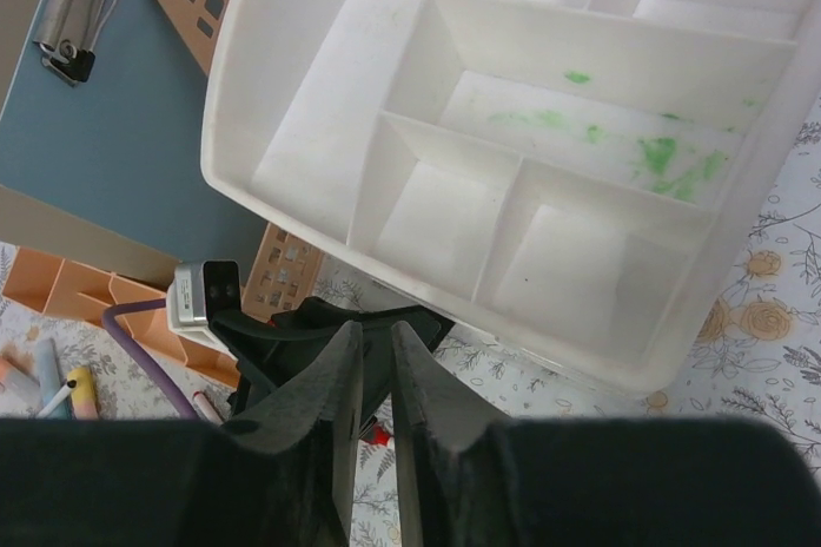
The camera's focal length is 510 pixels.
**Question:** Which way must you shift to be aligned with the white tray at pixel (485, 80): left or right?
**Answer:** Right

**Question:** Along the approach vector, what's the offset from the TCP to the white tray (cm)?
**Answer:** Around 13.7 cm

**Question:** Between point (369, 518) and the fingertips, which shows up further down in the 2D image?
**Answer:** Point (369, 518)

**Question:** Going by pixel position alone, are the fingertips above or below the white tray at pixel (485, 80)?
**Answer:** Below

